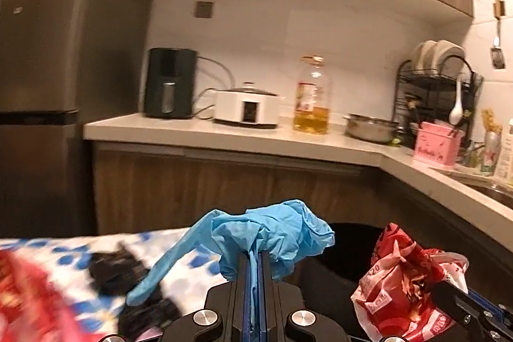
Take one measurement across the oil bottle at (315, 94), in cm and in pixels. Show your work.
Real size ≈ 14.7 cm
Endpoints: (295, 93), (329, 96)
Size in the image = √((329 − 295)² + (96 − 93)²) = 34 px
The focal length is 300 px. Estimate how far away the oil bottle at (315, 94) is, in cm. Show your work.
Distance = focal length × real size / size in the image = 300 × 14.7 / 34 = 129.7 cm
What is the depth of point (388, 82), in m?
1.391
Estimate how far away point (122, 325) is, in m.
0.253
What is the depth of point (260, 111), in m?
1.100
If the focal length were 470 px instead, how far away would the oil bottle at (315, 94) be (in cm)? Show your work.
Distance = focal length × real size / size in the image = 470 × 14.7 / 34 = 203.2 cm
